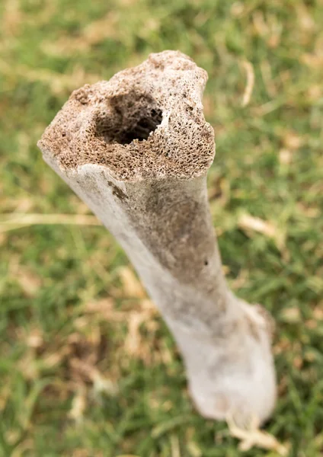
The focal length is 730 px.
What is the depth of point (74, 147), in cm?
34.1
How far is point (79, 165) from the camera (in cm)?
33.0
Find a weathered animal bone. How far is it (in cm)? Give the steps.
Position in the image: (166, 222)
Opposite edges: (111, 78), (248, 420)
Apparent span = sqrt((248 - 111)**2 + (420 - 78)**2) = 368 px
True span ~ 18.0 cm
Depth = focal length * true span / apparent span = 730 * 18.0 / 368 = 35.7 cm
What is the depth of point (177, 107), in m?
0.334
